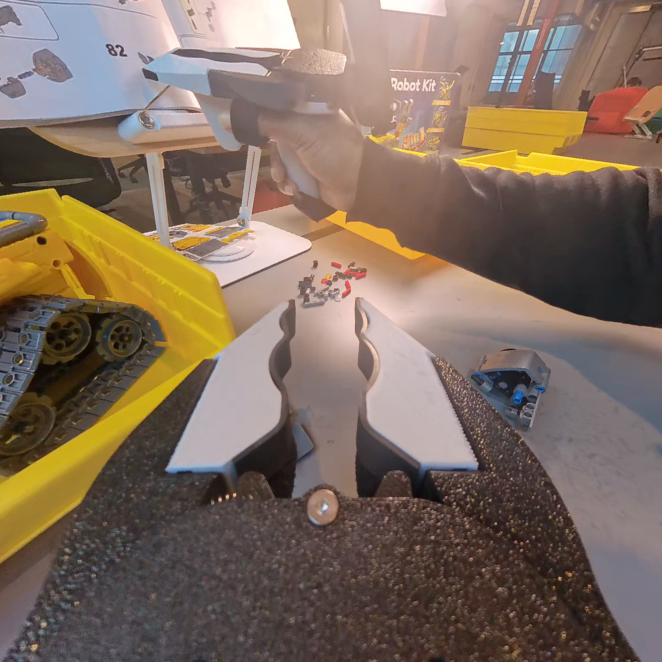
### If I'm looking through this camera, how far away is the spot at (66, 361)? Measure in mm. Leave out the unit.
188

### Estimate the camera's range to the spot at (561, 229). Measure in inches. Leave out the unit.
9.0

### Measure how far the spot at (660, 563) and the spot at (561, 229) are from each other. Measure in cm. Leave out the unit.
22.4

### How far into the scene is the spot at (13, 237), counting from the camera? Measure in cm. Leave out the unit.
16.3

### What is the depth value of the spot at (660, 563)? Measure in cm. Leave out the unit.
14.8

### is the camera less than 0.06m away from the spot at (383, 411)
no

